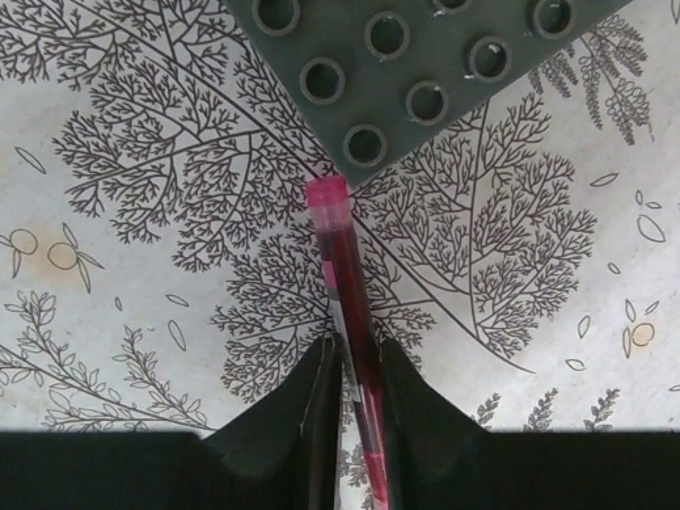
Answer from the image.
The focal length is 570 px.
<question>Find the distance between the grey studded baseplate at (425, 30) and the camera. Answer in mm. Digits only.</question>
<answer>121</answer>
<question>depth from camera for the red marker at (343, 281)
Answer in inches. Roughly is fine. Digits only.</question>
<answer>5</answer>
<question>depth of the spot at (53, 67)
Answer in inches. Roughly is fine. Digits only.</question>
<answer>5</answer>
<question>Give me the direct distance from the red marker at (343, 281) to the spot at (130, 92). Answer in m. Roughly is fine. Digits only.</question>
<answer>0.06</answer>
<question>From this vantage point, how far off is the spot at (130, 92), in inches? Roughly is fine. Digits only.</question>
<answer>5</answer>
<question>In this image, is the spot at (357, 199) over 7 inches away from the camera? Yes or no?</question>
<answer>no</answer>
